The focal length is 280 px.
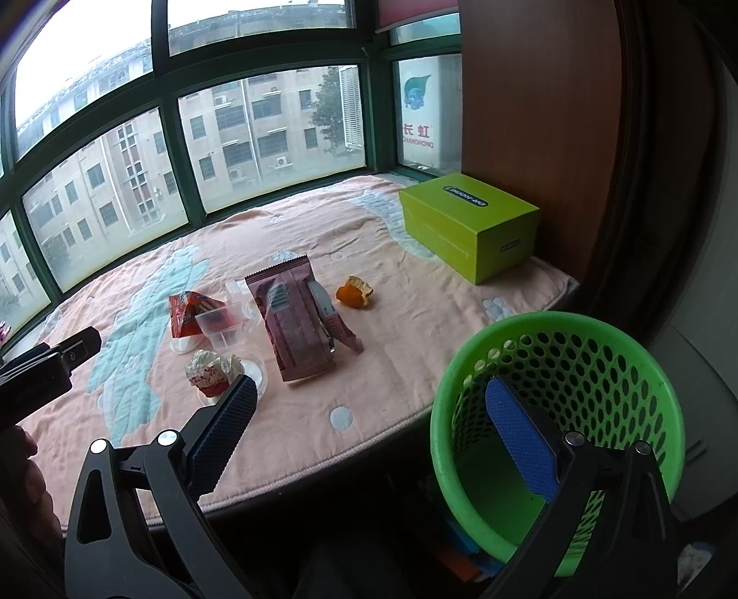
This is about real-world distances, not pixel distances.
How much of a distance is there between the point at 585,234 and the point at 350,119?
0.786 metres

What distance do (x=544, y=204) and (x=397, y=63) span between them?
720mm

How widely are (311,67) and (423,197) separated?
0.615 metres

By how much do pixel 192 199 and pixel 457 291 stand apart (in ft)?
2.419

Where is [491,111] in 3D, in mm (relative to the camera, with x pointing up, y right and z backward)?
(323, 207, -382)

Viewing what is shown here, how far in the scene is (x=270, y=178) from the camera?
0.788 m

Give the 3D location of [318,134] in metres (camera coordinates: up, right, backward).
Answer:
(0.517, -0.169, -0.785)

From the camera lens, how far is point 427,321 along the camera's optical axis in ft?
1.141

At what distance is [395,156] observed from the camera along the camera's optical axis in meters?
0.902

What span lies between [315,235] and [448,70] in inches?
32.53

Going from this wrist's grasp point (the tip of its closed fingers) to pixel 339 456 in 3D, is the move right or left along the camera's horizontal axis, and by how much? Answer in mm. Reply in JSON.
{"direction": "left", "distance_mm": 30}

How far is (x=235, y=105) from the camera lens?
23.46 inches

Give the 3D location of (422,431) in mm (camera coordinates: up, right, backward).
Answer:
(-133, 51, -259)

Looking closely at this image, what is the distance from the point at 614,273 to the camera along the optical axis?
54.4cm

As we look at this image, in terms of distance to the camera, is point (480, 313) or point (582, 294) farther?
point (582, 294)

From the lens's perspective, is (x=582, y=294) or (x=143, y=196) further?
(x=143, y=196)

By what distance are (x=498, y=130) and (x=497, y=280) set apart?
0.264 m

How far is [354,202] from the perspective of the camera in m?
0.695

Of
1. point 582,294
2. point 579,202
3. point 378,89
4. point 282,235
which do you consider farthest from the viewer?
point 378,89

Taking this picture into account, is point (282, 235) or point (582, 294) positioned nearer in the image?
point (582, 294)

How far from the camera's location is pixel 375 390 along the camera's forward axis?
278mm

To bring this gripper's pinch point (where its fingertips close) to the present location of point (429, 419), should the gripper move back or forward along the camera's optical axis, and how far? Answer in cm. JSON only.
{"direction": "forward", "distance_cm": 12.7}

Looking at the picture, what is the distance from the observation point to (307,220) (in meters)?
0.631

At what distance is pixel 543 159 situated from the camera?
346 millimetres

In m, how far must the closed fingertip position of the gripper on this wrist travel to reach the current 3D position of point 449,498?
0.113

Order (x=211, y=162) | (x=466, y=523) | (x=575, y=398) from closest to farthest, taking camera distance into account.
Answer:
(x=466, y=523) < (x=575, y=398) < (x=211, y=162)

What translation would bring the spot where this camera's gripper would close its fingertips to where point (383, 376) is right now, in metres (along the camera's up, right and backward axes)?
(-0.046, 0.011, -0.162)
